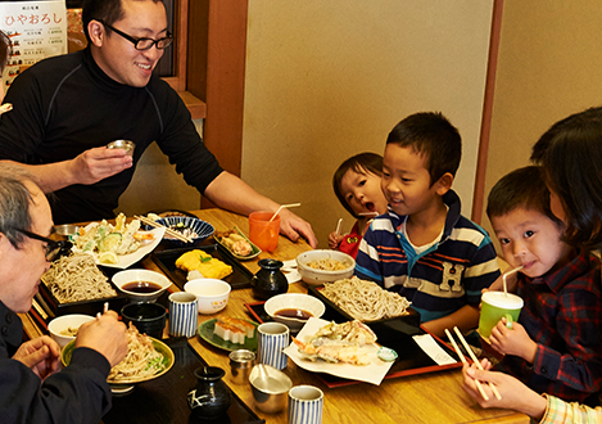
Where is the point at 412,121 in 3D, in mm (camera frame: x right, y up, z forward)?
(318, 258, 2244)

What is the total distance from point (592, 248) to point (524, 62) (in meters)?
2.60

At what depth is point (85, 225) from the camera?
8.20ft

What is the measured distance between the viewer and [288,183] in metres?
3.85

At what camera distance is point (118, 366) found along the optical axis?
61.6 inches

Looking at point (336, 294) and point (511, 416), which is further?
point (336, 294)

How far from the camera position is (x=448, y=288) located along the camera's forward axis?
2.26 m

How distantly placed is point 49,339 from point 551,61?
3040 mm

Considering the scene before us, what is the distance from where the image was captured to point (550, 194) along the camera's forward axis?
70.8 inches

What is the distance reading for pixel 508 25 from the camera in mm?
4081

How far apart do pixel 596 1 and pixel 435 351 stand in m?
2.48

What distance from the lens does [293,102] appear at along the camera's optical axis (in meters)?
3.73

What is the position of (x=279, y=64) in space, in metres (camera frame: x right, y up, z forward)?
(-0.10, 0.68, 3.64)

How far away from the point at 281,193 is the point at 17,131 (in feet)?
4.93

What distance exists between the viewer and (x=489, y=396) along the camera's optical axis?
5.13 ft

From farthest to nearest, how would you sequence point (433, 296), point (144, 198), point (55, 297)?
point (144, 198) > point (433, 296) > point (55, 297)

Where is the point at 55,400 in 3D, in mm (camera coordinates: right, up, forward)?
(-403, -309, 1276)

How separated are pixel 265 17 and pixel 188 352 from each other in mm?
2157

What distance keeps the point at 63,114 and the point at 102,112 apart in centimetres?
13

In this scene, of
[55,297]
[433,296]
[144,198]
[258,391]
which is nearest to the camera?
[258,391]

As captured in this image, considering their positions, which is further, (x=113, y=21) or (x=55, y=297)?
(x=113, y=21)

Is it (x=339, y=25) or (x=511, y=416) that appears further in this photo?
(x=339, y=25)

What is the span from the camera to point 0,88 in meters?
2.29
